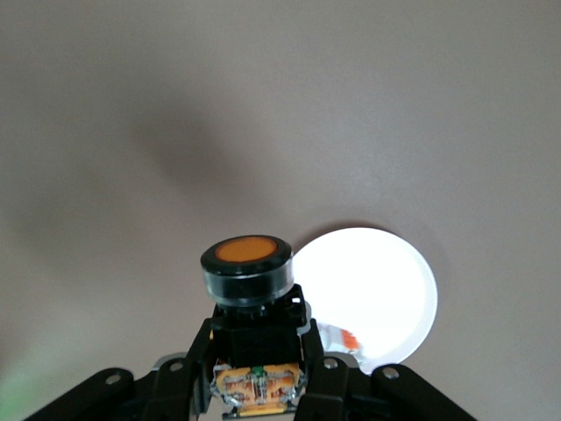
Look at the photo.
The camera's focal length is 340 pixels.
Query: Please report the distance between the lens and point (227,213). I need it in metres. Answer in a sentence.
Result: Point (227,213) is at a depth of 0.387m.
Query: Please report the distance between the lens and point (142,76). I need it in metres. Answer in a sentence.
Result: Point (142,76) is at a depth of 0.358m.
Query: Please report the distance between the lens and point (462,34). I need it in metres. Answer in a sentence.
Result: Point (462,34) is at a depth of 0.342m.
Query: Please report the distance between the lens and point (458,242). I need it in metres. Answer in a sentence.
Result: Point (458,242) is at a depth of 0.389m.
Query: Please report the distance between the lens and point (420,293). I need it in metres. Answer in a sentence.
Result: Point (420,293) is at a depth of 0.396m.
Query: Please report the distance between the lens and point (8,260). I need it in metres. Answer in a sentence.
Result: Point (8,260) is at a depth of 0.407m.
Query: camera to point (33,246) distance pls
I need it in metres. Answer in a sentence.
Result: In this image, the depth of point (33,246) is roughly 0.402m.
